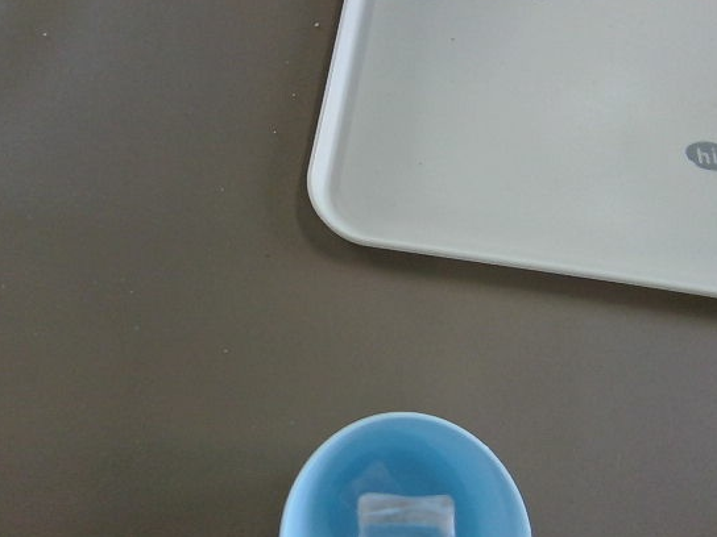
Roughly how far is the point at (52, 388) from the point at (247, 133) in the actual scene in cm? 15.8
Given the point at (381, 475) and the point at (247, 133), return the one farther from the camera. point at (247, 133)
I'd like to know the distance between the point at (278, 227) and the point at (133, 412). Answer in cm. 11.1
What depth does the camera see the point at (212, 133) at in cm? 32.3
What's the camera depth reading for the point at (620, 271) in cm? 29.3
